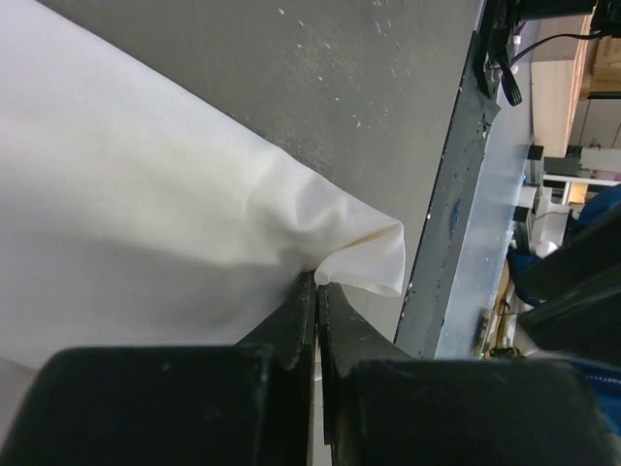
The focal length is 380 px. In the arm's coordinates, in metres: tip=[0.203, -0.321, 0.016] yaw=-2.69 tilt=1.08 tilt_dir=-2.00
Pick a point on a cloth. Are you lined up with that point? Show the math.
Cloth: pixel (158, 225)
Spot straight below the gripper: (303, 278)
Error right in the picture ~ -0.062 m
Error up in the picture ~ 0.035 m
Picture right, in the arm's axes = (cos(yaw), sin(yaw)) = (cos(-2.69), sin(-2.69)) = (-0.900, -0.436)
Picture up, in the arm's axes = (-sin(yaw), cos(yaw)) = (0.436, -0.900)
Move = error right * picture right + error up * picture up = -0.062 * (-0.900, -0.436) + 0.035 * (0.436, -0.900) = (0.071, -0.004) m
New position = tip + move = (0.203, -0.321) + (0.071, -0.004) = (0.274, -0.325) m
Distance to move = sqrt(0.071**2 + (-0.004)**2) = 0.071 m
Lined up (within 0.02 m)? 0.071 >= 0.02, so no
